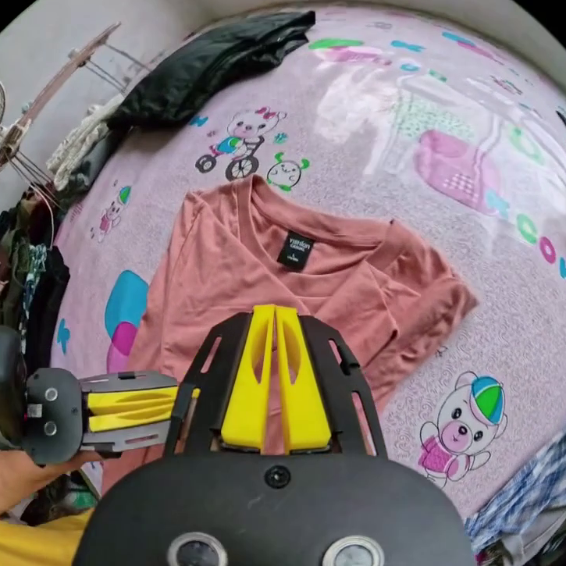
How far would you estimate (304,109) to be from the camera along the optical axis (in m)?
0.260

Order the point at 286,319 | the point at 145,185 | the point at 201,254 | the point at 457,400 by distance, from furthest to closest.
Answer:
the point at 145,185, the point at 201,254, the point at 457,400, the point at 286,319

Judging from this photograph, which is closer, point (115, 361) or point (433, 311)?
point (433, 311)

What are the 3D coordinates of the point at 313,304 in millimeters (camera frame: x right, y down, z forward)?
(25, 17, 175)

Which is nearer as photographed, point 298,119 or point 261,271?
point 261,271

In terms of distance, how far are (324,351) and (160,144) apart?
1.545 feet

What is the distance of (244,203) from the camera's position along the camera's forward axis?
0.225 m

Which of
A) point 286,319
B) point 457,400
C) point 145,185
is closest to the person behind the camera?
point 286,319

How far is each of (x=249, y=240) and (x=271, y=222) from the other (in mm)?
28

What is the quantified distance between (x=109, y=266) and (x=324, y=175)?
349 millimetres

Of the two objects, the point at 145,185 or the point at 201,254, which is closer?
the point at 201,254

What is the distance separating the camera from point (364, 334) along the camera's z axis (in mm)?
165

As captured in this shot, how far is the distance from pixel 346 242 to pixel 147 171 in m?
0.375

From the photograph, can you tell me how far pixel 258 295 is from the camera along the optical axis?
0.196m

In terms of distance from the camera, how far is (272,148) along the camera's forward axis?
0.829 ft

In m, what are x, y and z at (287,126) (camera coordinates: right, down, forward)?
(0.009, -0.212, 0.257)

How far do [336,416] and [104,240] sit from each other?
17.67 inches

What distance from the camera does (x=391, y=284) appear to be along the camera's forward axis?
0.170 metres

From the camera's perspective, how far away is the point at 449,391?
14.1 centimetres

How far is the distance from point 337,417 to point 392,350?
0.382 feet

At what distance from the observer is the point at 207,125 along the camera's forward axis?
31.1 centimetres

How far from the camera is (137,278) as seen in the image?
263 mm

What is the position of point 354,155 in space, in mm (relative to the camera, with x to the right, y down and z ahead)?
(82, -144, 220)
